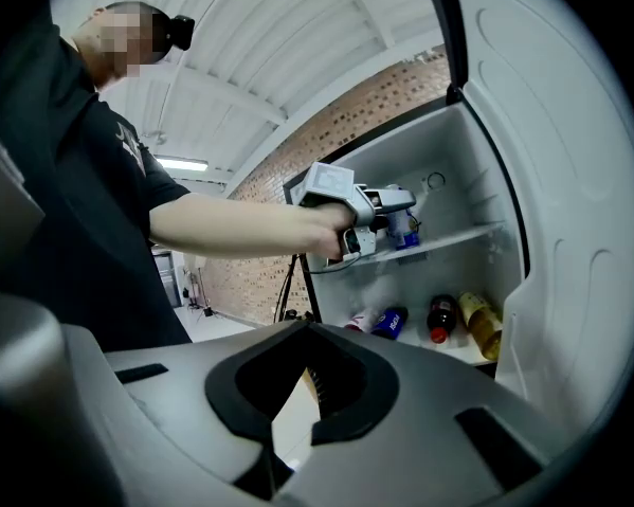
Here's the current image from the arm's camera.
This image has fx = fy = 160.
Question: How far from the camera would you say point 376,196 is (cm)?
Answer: Point 376,196 sits about 24.3 cm away.

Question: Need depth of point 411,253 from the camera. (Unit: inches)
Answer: The camera is 13.0 in from point 411,253.

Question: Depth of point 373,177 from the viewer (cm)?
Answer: 39.8 cm from the camera.

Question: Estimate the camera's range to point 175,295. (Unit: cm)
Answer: 417.5 cm or so.

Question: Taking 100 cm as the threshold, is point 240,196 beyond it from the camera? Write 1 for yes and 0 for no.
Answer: 1

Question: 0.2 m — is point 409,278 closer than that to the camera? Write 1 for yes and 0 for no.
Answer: 0

